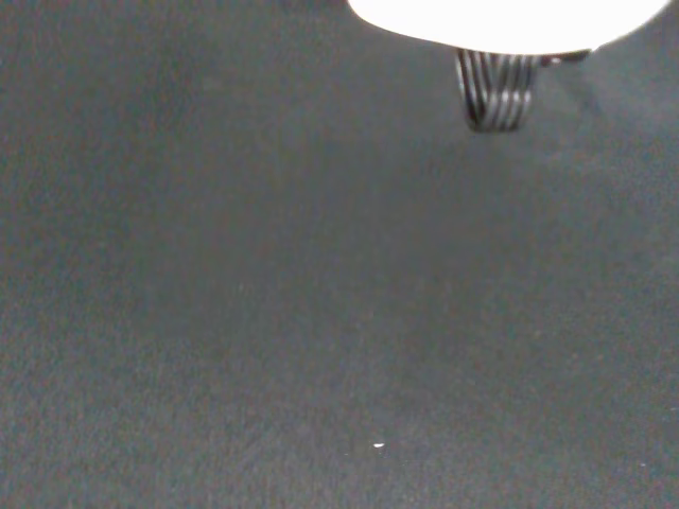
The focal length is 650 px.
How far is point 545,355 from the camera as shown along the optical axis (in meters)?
0.235

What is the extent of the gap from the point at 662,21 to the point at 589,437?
15.6 centimetres

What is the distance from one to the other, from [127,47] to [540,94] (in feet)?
0.521

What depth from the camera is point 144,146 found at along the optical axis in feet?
0.820

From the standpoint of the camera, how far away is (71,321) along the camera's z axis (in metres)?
0.245

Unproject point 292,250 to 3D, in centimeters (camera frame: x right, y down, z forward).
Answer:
(-1.9, -0.2, 24.3)

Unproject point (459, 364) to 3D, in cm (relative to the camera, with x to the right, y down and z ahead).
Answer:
(4.3, 4.0, 23.7)

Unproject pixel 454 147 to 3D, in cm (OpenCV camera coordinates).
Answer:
(4.2, -4.1, 24.4)

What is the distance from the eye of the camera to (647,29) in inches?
9.59

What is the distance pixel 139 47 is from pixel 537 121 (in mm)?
155

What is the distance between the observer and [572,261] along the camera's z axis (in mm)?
238

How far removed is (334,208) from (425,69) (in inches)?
2.49

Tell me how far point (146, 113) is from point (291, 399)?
12.2 centimetres

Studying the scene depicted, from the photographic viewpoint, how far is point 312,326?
240mm

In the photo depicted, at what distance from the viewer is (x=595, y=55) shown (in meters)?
0.244

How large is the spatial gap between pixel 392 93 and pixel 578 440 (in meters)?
0.144

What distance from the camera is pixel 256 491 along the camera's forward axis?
0.236m

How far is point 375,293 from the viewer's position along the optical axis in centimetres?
24.0
